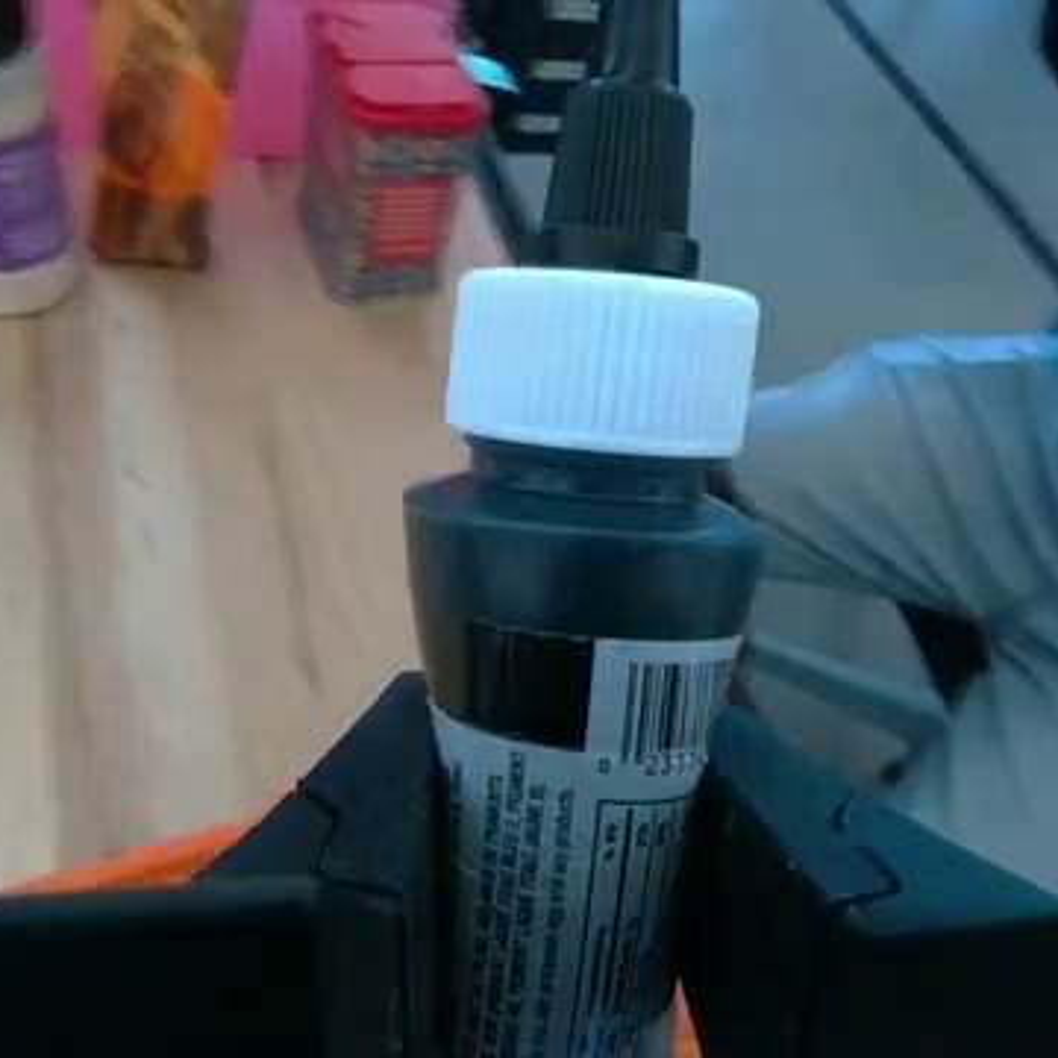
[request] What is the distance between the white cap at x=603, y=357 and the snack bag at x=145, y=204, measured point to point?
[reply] The distance is about 29.1 cm.
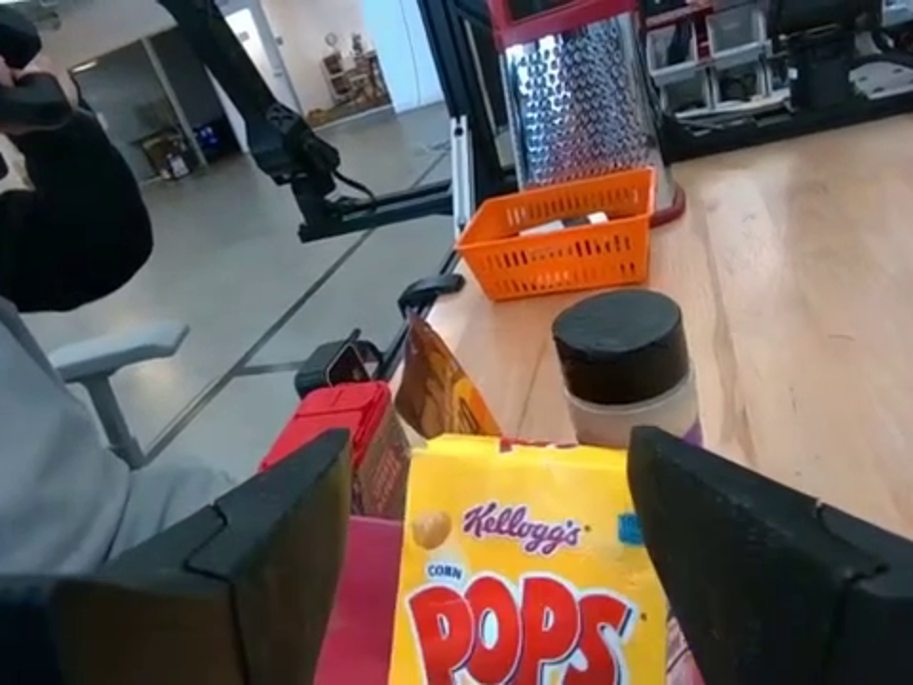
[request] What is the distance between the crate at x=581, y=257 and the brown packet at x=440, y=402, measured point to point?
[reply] The distance is about 29.1 cm.
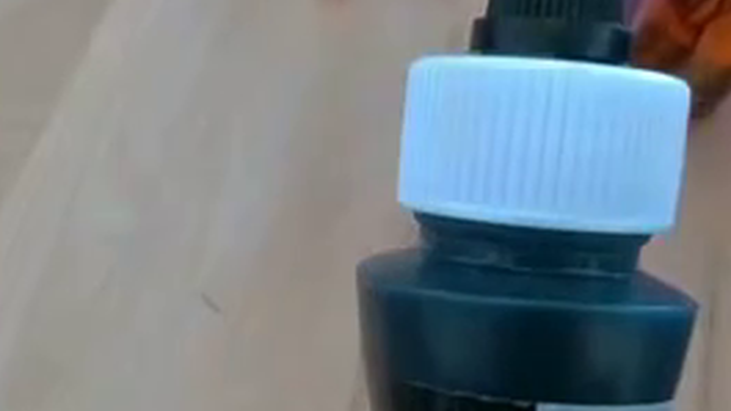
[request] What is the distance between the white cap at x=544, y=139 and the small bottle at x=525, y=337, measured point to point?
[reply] The distance is about 1.7 cm.
